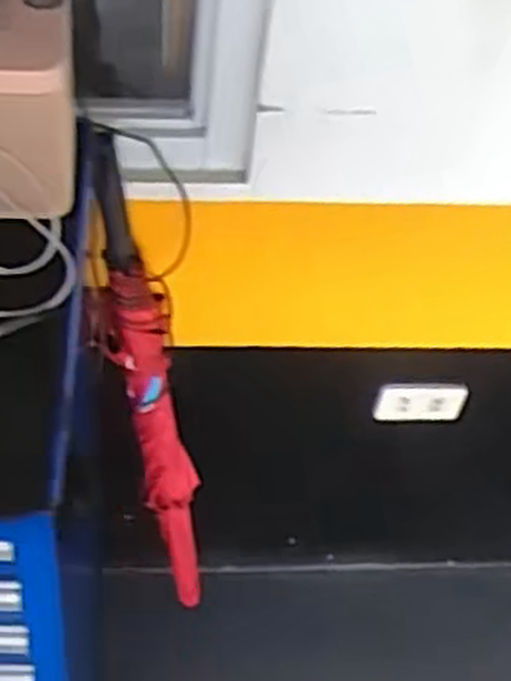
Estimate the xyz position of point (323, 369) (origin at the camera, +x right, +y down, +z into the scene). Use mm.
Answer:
(92, 39, 1304)

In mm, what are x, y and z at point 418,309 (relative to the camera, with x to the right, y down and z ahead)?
(206, -39, 1226)

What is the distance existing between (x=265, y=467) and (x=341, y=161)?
1.859ft

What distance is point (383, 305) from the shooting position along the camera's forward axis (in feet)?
4.02

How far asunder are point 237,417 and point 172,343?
18.2 centimetres

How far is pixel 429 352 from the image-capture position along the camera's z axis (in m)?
1.30

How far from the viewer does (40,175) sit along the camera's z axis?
806 millimetres

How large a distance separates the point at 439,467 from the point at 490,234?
480 mm

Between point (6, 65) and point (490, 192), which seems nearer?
point (6, 65)

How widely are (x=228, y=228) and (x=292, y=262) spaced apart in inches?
3.93

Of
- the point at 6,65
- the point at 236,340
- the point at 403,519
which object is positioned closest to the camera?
the point at 6,65

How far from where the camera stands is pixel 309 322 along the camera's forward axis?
4.082 feet

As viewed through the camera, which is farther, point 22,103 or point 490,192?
point 490,192

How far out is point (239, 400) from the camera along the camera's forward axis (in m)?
1.34

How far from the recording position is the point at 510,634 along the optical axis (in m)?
1.88

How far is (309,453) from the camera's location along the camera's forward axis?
4.736 feet

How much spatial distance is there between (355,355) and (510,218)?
0.28 meters

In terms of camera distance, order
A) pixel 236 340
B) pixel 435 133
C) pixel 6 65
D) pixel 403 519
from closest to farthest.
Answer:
pixel 6 65
pixel 435 133
pixel 236 340
pixel 403 519

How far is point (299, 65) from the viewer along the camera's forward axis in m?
0.98

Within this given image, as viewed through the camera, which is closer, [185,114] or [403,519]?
[185,114]

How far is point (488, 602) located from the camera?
1.88 metres

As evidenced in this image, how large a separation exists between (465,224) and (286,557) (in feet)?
2.51

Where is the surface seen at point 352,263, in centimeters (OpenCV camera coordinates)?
(11.8, -9.4, 117.3)
